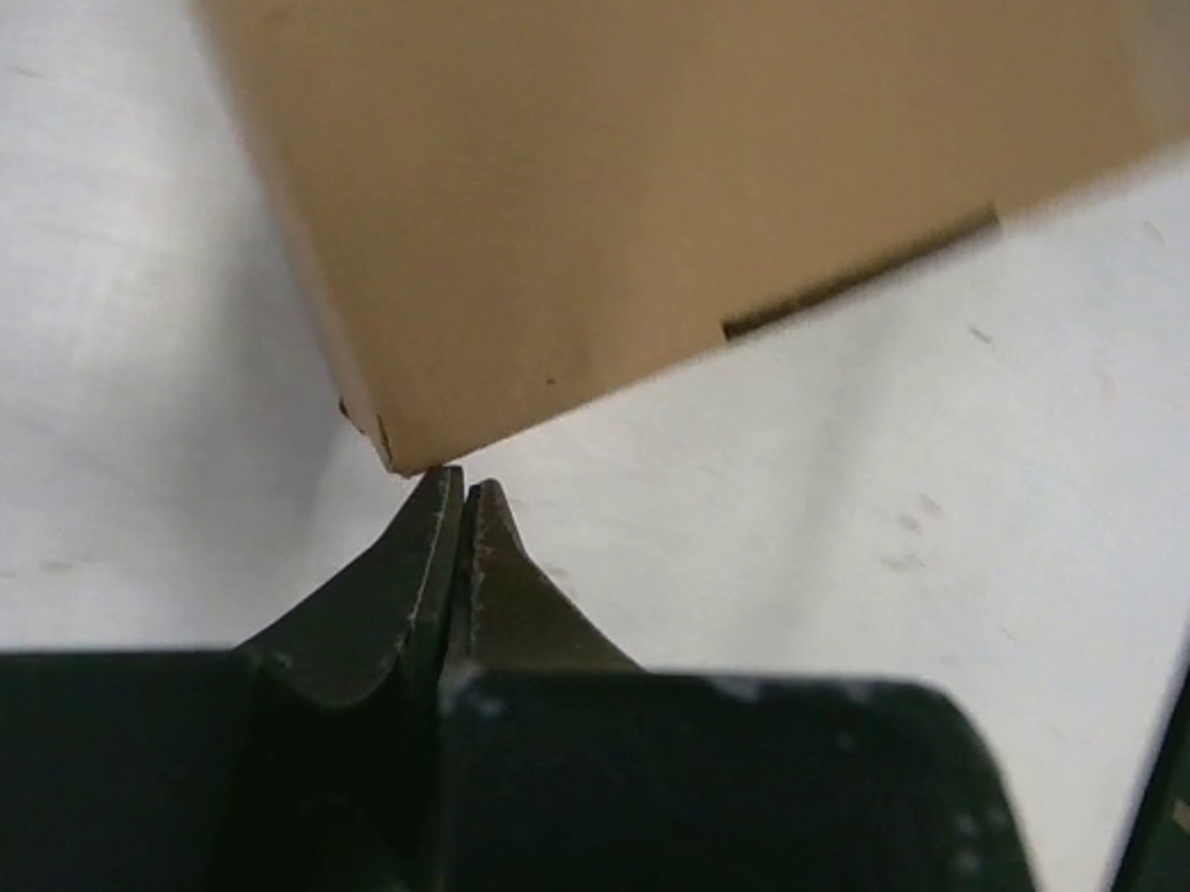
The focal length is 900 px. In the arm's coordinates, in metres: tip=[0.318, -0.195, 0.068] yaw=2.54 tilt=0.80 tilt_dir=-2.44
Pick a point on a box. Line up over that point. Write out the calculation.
Box: at (592, 105)
Where the gripper would land: (408, 439)
Offset right in the picture: about 0.029 m
Offset up in the picture: about 0.069 m
Picture right, in the arm's axes = (cos(yaw), sin(yaw)) = (cos(2.54), sin(2.54)) = (-0.824, 0.566)
Picture up, in the arm's axes = (-sin(yaw), cos(yaw)) = (-0.566, -0.824)
Move = offset right * picture right + offset up * picture up = 0.029 * (-0.824, 0.566) + 0.069 * (-0.566, -0.824) = (-0.063, -0.040) m
Goal = tip + move = (0.318, -0.195) + (-0.063, -0.040) = (0.255, -0.235) m
Distance to move = sqrt((-0.063)^2 + (-0.040)^2) = 0.075 m
Already lined up (within 0.02 m)? 0.075 >= 0.02, so no
